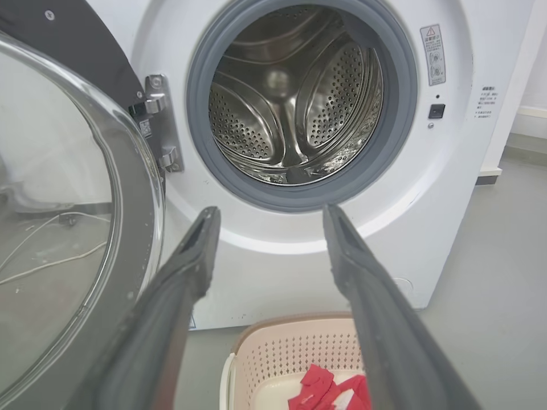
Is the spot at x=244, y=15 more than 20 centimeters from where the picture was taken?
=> yes
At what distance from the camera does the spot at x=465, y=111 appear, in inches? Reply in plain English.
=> The camera sees the spot at x=465, y=111 at a depth of 16.1 inches.
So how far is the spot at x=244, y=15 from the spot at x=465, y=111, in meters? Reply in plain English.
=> The straight-line distance between the spot at x=244, y=15 and the spot at x=465, y=111 is 0.349 meters.
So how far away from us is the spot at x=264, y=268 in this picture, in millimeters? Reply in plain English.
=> From where the picture was taken, the spot at x=264, y=268 is about 537 millimeters away.
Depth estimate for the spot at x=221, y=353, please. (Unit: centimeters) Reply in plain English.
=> The distance between the lens and the spot at x=221, y=353 is 60.2 centimeters.
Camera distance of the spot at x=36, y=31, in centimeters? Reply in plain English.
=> From the lens, the spot at x=36, y=31 is about 21.2 centimeters away.
